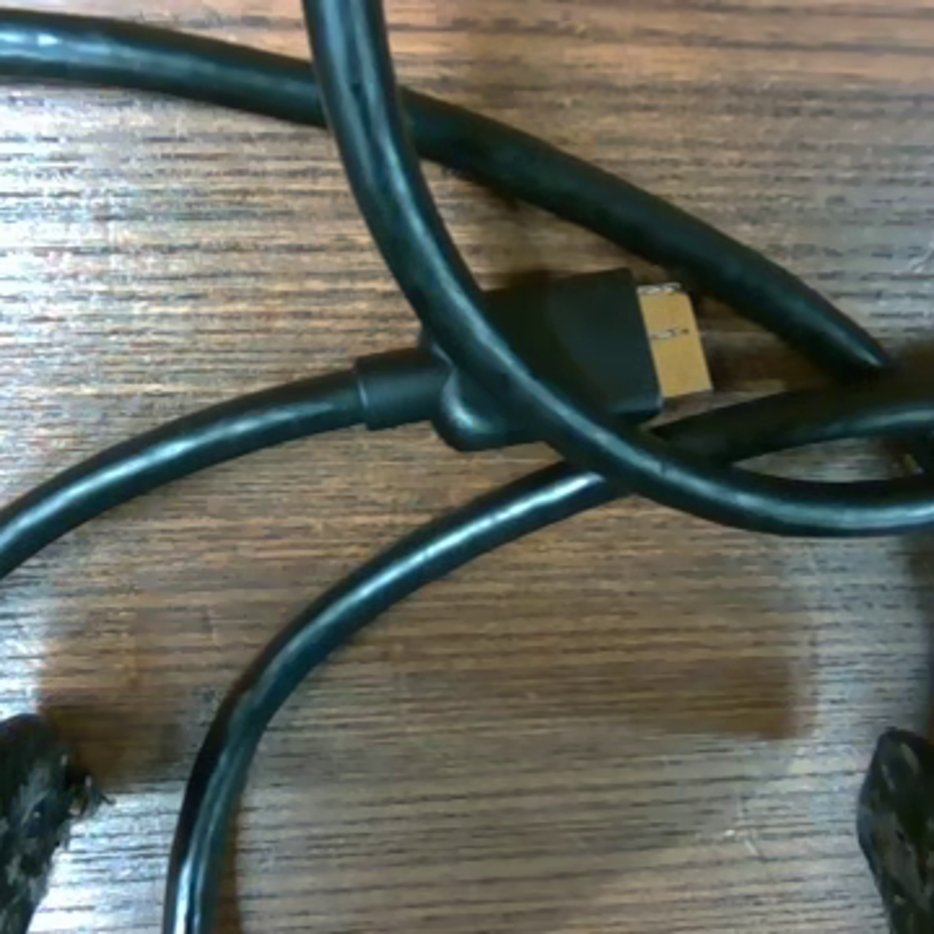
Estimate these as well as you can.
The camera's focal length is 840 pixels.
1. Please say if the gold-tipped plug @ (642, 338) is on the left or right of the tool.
right
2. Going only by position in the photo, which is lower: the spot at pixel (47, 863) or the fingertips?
the spot at pixel (47, 863)
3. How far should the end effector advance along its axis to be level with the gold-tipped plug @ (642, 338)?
8 millimeters
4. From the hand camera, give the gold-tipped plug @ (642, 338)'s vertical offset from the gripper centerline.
48 millimeters up
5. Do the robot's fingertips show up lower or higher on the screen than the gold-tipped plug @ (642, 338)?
lower
